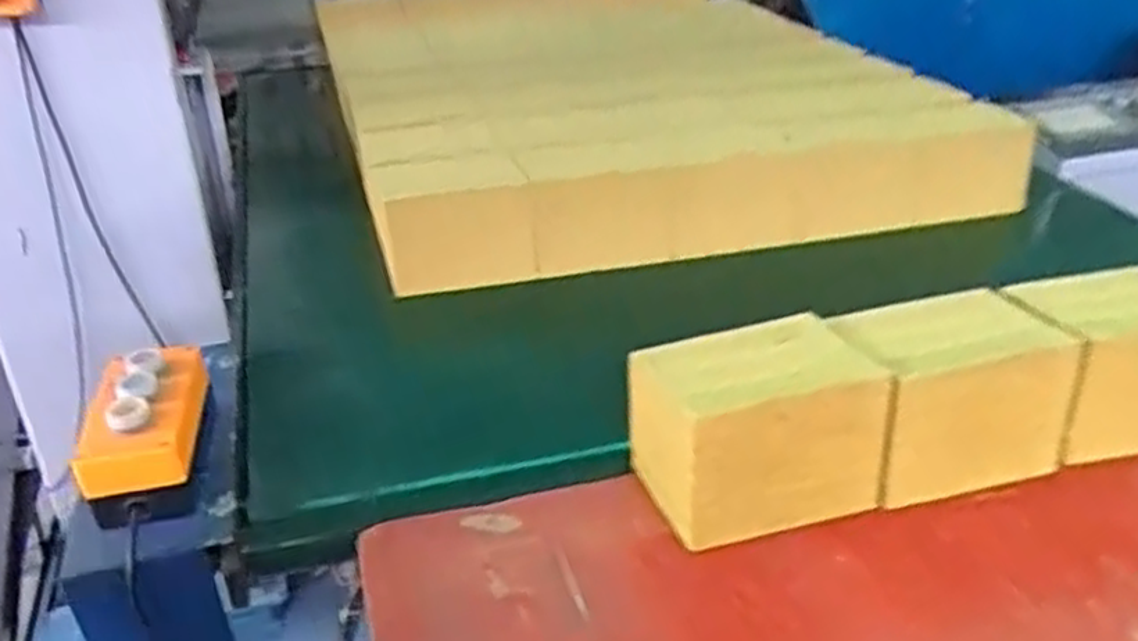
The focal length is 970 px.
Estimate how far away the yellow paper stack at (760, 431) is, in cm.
76.0
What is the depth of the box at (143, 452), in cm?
76.5
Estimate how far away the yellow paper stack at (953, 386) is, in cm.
78.9
